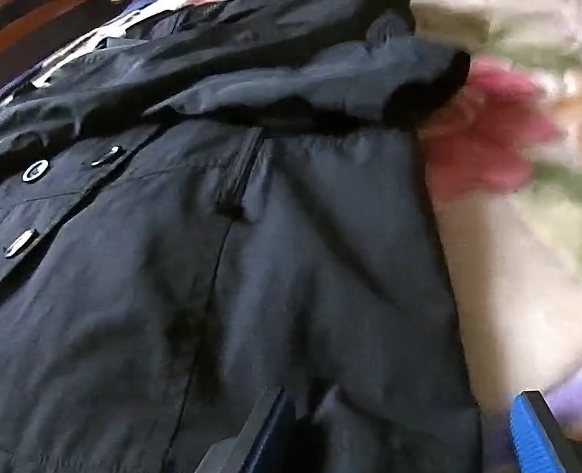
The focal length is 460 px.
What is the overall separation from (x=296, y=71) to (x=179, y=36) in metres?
0.169

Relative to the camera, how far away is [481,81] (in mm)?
281

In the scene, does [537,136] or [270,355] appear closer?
[270,355]

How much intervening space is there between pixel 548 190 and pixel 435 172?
55 millimetres

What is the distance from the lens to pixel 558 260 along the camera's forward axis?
15.4 centimetres

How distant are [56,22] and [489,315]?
188.6 cm

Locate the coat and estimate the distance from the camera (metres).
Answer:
(169, 261), 0.186 metres

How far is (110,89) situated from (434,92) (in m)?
0.251

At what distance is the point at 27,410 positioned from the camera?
14.2 cm

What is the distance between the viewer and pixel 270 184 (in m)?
0.214

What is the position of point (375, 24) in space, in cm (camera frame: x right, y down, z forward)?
(5.4, -15.6, 30.9)

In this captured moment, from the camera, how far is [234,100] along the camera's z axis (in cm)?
27.1

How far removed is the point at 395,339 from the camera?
13.6cm

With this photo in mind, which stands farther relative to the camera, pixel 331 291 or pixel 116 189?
pixel 116 189

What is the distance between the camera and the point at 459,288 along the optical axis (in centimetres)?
15.8

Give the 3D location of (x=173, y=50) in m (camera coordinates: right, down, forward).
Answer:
(-0.106, -0.155, 0.361)

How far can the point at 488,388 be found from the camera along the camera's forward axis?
125 millimetres
